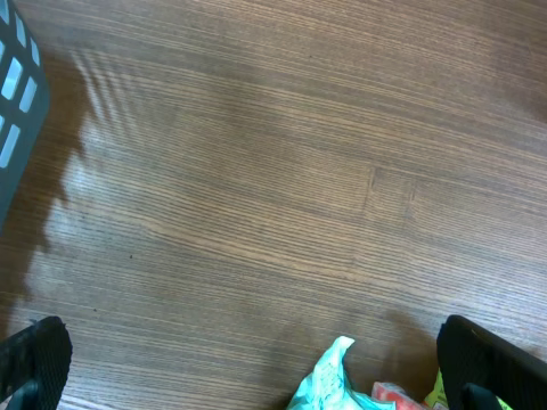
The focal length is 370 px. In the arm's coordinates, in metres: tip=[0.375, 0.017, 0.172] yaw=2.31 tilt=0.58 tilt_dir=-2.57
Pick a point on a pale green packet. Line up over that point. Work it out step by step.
Pale green packet: pixel (325, 392)
Spot straight below the gripper: (228, 280)
Offset right in the image ≈ 0.066 m
Offset up in the image ≈ -0.073 m
Image right, in the arm's axes = (cos(yaw), sin(yaw)) = (cos(2.31), sin(2.31)) = (-0.674, 0.739)
Image up, in the arm's axes = (-sin(yaw), cos(yaw)) = (-0.739, -0.674)
Move = offset right · image right + offset up · image up = 0.066 · (-0.674, 0.739) + (-0.073) · (-0.739, -0.674) = (0.009, 0.098) m
New position = tip + move = (0.375, 0.017) + (0.009, 0.098) = (0.384, 0.115) m
Distance to move = √(0.009² + 0.098²) = 0.098 m
Lined up before the move (within 0.02 m)? 0.098 ≥ 0.02, so no
